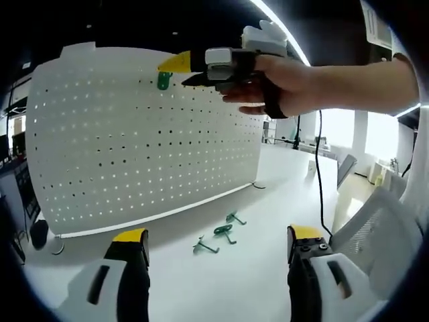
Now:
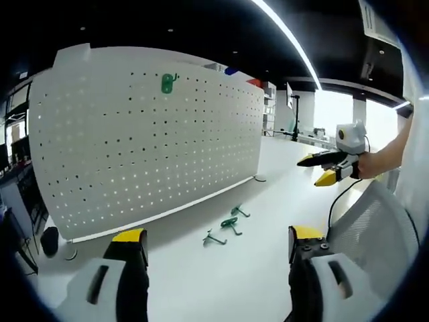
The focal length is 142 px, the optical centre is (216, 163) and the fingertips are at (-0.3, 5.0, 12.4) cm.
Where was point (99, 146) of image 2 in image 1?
[93, 141]
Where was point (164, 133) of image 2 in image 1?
[159, 131]
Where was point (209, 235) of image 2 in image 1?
[201, 242]
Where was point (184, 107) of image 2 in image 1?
[179, 106]
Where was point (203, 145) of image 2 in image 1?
[199, 146]
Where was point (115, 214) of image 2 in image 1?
[104, 212]
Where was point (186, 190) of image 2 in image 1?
[179, 193]
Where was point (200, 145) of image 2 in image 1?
[196, 147]
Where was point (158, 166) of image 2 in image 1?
[152, 165]
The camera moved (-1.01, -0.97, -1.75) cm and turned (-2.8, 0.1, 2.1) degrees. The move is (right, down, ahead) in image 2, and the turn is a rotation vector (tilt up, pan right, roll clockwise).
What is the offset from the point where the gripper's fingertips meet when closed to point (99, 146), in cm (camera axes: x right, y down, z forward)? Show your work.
Same point in image 1: (93, 141)
Lens distortion: too large to triangulate
Depth ≈ 19.5 cm
Right of the camera ≈ -21.7 cm
Down from the camera ≈ -3.2 cm
From the fingertips = (right, down, depth) − fingertips = (-21.7, -3.2, 19.5) − (-0.3, 5.0, 12.4) = (-21.4, -8.2, 7.1) cm
Between the fingers? no
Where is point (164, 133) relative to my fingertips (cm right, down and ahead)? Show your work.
Same point in image 1: (159, 131)
Lens distortion: small
Without the rotation = (159, 131) rotated by (2.8, -0.1, -2.1) degrees = (157, 126)
Shift in x = 157 − 164 = -7 px, too small to triangulate
Depth ≈ 28.5 cm
Right of the camera ≈ -11.2 cm
Down from the camera ≈ -6.5 cm
From the fingertips = (right, down, depth) − fingertips = (-11.2, -6.5, 28.5) − (-0.3, 5.0, 12.4) = (-10.9, -11.5, 16.1) cm
Between the fingers? no
